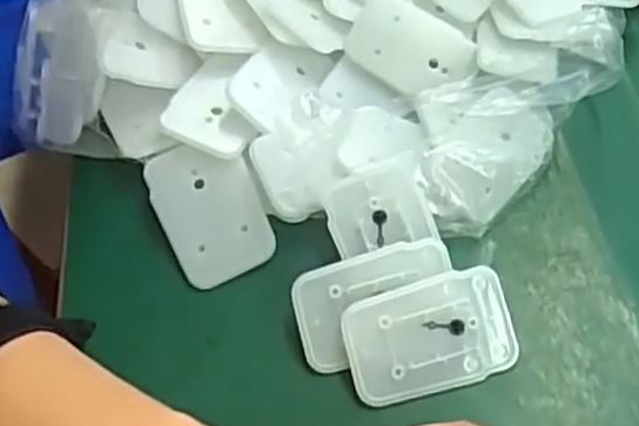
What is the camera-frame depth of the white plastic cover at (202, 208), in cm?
36.8
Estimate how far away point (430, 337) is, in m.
0.331
